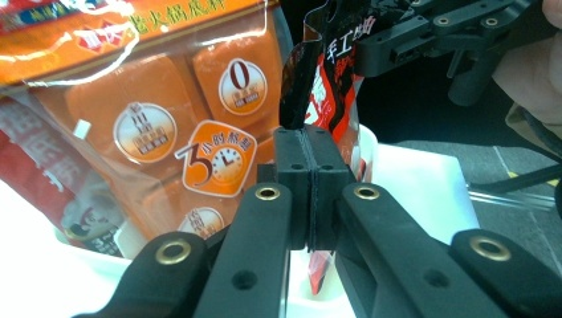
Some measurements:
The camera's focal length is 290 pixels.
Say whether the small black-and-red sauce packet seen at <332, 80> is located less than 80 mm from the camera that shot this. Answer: No.
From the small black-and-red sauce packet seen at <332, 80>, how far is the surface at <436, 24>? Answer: 66 mm
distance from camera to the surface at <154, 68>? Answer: Maybe 161 mm.
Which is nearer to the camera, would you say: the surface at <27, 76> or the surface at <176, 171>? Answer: Should be the surface at <27, 76>.
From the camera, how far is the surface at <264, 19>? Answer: About 191 mm from the camera.
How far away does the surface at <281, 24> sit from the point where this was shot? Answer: I'd estimate 204 mm.
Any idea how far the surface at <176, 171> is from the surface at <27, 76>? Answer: approx 87 mm
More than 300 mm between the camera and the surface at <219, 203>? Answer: No.
